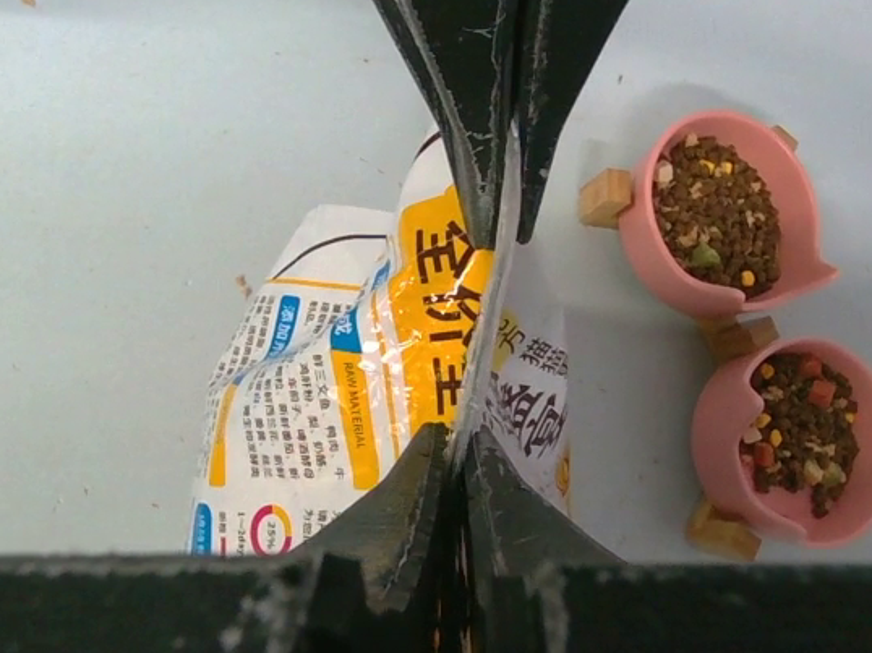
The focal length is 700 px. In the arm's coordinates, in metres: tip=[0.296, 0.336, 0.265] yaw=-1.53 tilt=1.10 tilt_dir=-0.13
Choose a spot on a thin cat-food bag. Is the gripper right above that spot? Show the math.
Thin cat-food bag: at (342, 362)
Where the gripper would land: (311, 467)
Gap right in the picture ≈ -0.015 m, after correcting for the viewing angle (in raw pixels, the point is right of the landing spot)
Gap up in the picture ≈ 0.025 m
Picture right, in the arm's axes = (cos(yaw), sin(yaw)) = (cos(-1.53), sin(-1.53)) = (0.041, -0.999)
Picture up, in the arm's axes = (-sin(yaw), cos(yaw)) = (0.999, 0.041)
Move = gap right × picture right + gap up × picture up = -0.015 × (0.041, -0.999) + 0.025 × (0.999, 0.041) = (0.024, 0.016) m
New position = tip + move = (0.296, 0.336) + (0.024, 0.016) = (0.320, 0.352) m
Length of the move = √(0.024² + 0.016²) = 0.029 m
Lined up (within 0.02 m)? 0.029 ≥ 0.02, so no
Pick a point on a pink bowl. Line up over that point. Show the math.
Pink bowl: at (701, 298)
Where the gripper would land: (311, 467)
Gap right in the picture ≈ 0.217 m
Gap up in the picture ≈ 0.099 m
Picture right, in the arm's axes = (cos(yaw), sin(yaw)) = (cos(-1.53), sin(-1.53)) = (0.041, -0.999)
Picture up, in the arm's axes = (-sin(yaw), cos(yaw)) = (0.999, 0.041)
Move = gap right × picture right + gap up × picture up = 0.217 × (0.041, -0.999) + 0.099 × (0.999, 0.041) = (0.108, -0.213) m
New position = tip + move = (0.296, 0.336) + (0.108, -0.213) = (0.404, 0.123) m
Length of the move = √(0.108² + (-0.213)²) = 0.239 m
Already lined up (within 0.02 m)? 0.239 ≥ 0.02, so no
